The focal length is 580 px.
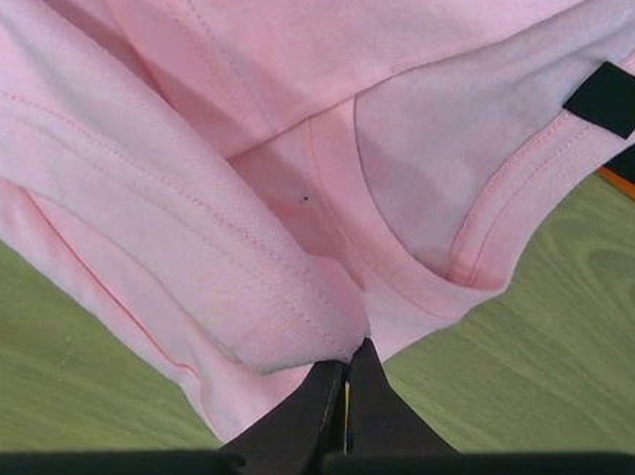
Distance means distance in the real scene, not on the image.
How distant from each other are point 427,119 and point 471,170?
0.89 inches

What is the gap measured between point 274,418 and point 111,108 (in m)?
0.12

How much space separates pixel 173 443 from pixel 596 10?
0.22m

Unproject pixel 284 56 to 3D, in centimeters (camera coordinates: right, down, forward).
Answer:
(-1.0, -5.5, 18.3)

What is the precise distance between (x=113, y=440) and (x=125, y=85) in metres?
0.14

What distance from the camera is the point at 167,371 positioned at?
0.722 ft

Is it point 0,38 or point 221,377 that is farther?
point 221,377

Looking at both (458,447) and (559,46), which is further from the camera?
(458,447)

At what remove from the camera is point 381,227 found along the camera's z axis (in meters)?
0.20

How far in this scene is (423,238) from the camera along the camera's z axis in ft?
0.67

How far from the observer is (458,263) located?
20.3cm

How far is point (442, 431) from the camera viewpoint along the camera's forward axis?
0.25m

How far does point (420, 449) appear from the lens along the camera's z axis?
7.9cm

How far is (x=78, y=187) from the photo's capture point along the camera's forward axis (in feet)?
0.63

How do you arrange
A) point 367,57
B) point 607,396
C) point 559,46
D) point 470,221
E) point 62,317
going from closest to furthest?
1. point 559,46
2. point 367,57
3. point 470,221
4. point 62,317
5. point 607,396

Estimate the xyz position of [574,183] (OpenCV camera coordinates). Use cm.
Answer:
(7.9, -1.7, 17.3)

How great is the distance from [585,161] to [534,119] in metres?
0.02

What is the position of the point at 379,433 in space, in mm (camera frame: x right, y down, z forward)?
(9, 30, 85)

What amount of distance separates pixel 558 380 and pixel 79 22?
22.5cm

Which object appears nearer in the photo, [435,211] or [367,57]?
[367,57]

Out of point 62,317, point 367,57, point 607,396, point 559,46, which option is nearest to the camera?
point 559,46

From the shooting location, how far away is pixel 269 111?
0.636ft

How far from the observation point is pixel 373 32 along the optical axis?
0.17 metres
